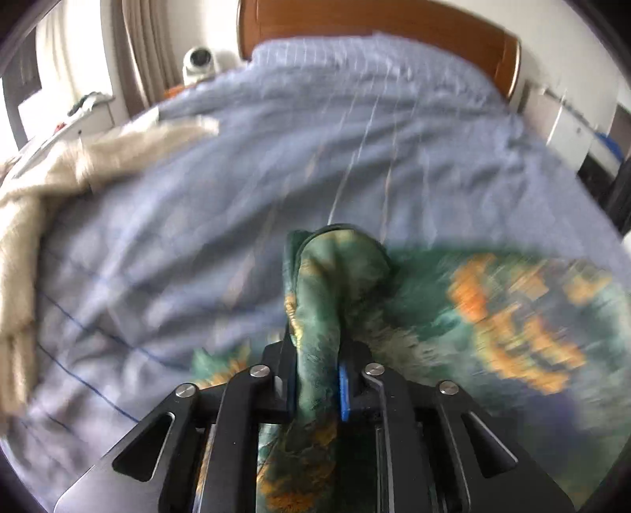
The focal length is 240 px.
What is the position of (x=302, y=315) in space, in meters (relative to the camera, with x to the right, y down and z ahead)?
(-0.005, 0.021, 0.098)

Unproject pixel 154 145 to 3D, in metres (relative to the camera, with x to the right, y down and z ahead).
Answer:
(-0.228, -0.167, 0.263)

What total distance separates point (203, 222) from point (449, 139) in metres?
0.438

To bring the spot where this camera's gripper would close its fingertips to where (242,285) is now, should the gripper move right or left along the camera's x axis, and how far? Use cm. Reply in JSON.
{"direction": "left", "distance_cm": 4.7}

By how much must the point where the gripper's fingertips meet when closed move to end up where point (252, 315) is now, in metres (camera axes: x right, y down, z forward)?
(-0.038, -0.002, 0.014)

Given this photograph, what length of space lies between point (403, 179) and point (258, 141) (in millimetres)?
187

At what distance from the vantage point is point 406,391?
62mm

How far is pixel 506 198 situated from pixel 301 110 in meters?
0.373

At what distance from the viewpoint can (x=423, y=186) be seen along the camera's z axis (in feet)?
0.800

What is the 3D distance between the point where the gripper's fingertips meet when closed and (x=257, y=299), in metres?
0.043

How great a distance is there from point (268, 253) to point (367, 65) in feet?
3.731

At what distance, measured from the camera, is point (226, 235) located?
177mm

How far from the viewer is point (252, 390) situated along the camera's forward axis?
0.065 metres

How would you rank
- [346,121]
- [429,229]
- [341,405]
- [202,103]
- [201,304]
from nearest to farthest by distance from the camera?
[341,405]
[201,304]
[429,229]
[346,121]
[202,103]

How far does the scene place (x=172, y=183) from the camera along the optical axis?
0.725 feet

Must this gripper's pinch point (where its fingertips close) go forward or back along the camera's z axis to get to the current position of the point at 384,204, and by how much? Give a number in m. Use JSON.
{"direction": "forward", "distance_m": 0.086}

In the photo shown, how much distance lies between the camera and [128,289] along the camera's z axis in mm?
146

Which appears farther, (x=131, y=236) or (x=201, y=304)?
(x=131, y=236)

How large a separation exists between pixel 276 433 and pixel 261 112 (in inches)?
17.76

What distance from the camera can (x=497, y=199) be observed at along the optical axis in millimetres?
251

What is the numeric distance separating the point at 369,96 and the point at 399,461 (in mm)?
668

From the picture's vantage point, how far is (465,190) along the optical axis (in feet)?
0.832

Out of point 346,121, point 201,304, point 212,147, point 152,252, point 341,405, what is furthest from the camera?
point 346,121

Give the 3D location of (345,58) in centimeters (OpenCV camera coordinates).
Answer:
(14.8, -96.1, 83.5)

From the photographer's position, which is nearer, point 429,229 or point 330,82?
point 429,229

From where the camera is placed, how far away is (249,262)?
167 millimetres

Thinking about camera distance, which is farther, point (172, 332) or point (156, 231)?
point (156, 231)
